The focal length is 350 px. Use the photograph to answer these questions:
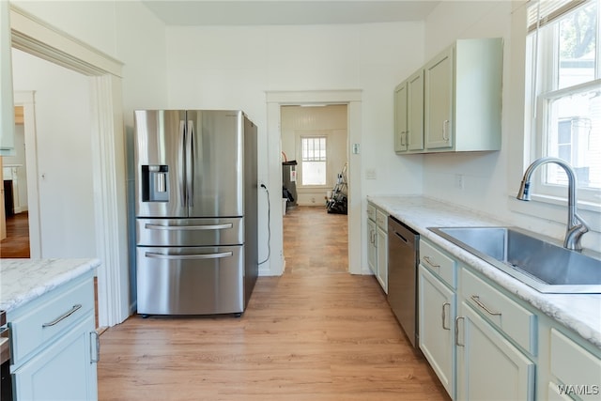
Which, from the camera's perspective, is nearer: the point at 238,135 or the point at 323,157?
the point at 238,135

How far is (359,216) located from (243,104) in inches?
69.8

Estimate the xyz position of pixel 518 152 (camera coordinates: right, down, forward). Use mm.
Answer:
(1308, -287, 2109)

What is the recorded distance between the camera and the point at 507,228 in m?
2.00

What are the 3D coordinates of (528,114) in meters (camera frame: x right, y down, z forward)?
(1.32, -0.50, 2.05)

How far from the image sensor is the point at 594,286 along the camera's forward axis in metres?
1.07

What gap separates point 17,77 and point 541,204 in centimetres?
494

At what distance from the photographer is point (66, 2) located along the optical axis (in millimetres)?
2248

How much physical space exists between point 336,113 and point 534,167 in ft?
28.8

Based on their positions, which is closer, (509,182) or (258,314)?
(509,182)

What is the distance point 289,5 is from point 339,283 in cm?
279

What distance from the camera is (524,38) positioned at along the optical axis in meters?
2.04

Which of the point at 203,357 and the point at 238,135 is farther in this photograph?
the point at 238,135

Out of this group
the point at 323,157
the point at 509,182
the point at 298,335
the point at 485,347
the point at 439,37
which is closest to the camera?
the point at 485,347

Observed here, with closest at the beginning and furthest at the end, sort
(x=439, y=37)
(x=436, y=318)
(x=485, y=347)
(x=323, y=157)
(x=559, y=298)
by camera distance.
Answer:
(x=559, y=298) → (x=485, y=347) → (x=436, y=318) → (x=439, y=37) → (x=323, y=157)

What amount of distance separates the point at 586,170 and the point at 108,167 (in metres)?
3.05

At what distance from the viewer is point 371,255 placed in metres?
3.76

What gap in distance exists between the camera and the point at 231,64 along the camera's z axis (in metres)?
3.83

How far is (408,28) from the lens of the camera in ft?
12.4

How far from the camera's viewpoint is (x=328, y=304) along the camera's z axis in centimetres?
317

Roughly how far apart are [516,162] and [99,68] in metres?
2.91

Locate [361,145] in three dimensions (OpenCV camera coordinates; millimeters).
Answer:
(668, -611, 3881)

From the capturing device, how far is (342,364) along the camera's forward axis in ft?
7.32
